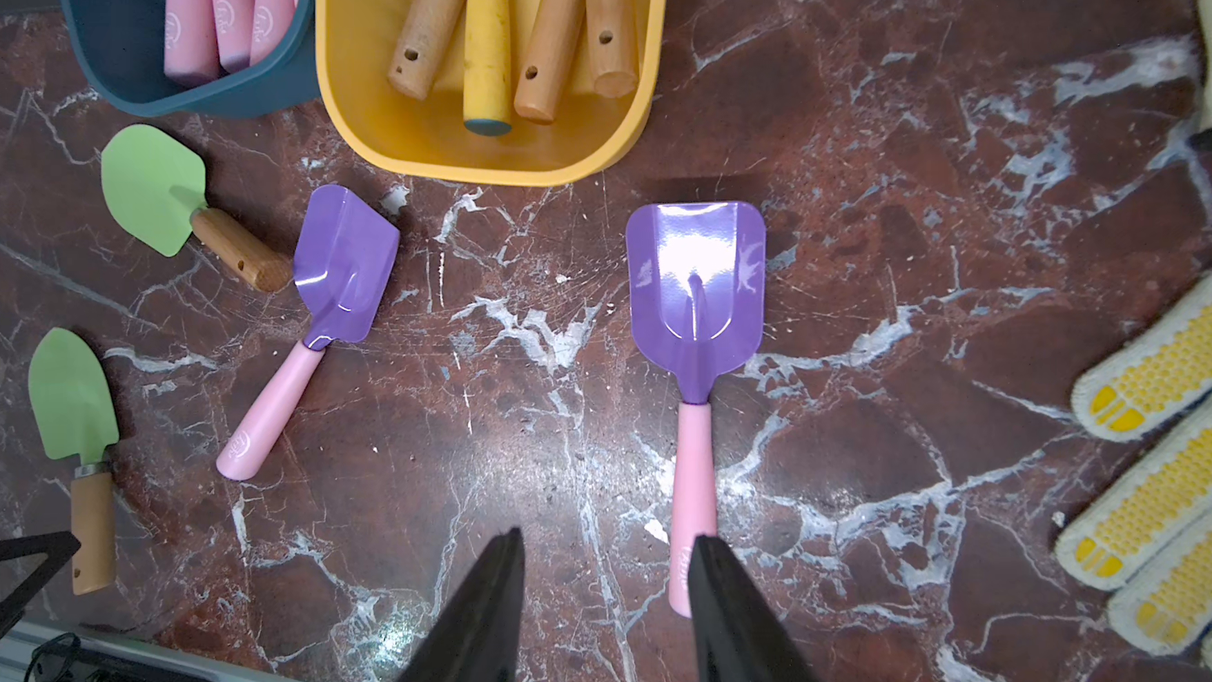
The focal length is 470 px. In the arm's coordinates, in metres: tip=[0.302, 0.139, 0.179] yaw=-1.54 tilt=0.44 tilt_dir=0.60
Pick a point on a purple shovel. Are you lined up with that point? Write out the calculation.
Purple shovel: pixel (695, 244)
Spot straight below the gripper: (682, 359)
Error right in the picture ≈ 0.007 m
Error up in the picture ≈ 0.059 m
Picture right, in the arm's axes = (cos(yaw), sin(yaw)) = (cos(-1.54), sin(-1.54)) = (0.031, -1.000)
Picture up, in the arm's axes = (-sin(yaw), cos(yaw)) = (1.000, 0.031)
Move = error right × picture right + error up × picture up = 0.007 × (0.031, -1.000) + 0.059 × (1.000, 0.031) = (0.059, -0.005) m
Target = tip + move = (0.302, 0.139) + (0.059, -0.005) = (0.361, 0.134) m
Length of the move = √(0.059² + (-0.005)²) = 0.059 m
Lined up (within 0.02 m)? 0.059 ≥ 0.02, so no
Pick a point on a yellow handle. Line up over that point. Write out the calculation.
Yellow handle: pixel (488, 60)
Spot straight below the gripper: (682, 359)
Error right in the picture ≈ -0.099 m
Error up in the picture ≈ 0.145 m
Picture right, in the arm's axes = (cos(yaw), sin(yaw)) = (cos(-1.54), sin(-1.54)) = (0.031, -1.000)
Picture up, in the arm's axes = (-sin(yaw), cos(yaw)) = (1.000, 0.031)
Move = error right × picture right + error up × picture up = -0.099 × (0.031, -1.000) + 0.145 × (1.000, 0.031) = (0.142, 0.103) m
Target = tip + move = (0.302, 0.139) + (0.142, 0.103) = (0.444, 0.242) m
Length of the move = √(0.142² + 0.103²) = 0.175 m
Lined up already (within 0.02 m)? 0.175 ≥ 0.02, so no
